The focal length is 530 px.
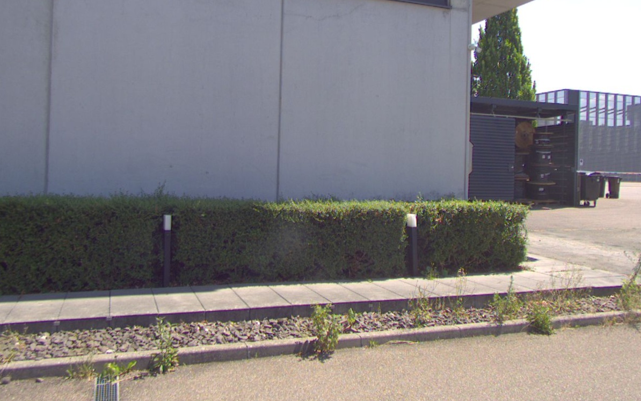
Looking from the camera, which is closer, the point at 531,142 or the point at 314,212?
the point at 314,212

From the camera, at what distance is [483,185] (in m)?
18.2

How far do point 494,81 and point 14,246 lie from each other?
2248cm

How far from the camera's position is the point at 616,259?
8096mm

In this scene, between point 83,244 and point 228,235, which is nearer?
point 83,244

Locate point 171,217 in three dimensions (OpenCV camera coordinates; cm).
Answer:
(-158, 17, 557)

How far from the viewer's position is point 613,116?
57.6m

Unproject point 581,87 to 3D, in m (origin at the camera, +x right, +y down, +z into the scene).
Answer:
(26.51, -11.14, 56.04)

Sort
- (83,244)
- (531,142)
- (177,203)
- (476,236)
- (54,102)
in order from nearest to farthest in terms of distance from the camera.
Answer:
(83,244) < (177,203) < (54,102) < (476,236) < (531,142)

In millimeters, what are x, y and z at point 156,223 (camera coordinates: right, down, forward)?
(-1905, 265, 6092)

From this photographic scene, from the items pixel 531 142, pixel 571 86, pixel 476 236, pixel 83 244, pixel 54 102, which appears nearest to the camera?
pixel 83 244

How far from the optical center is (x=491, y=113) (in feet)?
59.7

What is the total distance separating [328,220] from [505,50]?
67.1 feet

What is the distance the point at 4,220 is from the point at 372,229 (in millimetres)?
3922

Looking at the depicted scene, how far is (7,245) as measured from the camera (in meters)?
4.94

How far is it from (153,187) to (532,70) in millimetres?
22039

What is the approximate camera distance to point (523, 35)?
24.6 metres

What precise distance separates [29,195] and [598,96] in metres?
61.3

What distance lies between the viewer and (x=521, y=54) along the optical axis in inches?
944

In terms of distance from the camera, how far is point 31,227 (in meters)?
5.04

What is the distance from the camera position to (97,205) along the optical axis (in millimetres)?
5213

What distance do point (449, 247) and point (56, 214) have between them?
4.56 metres
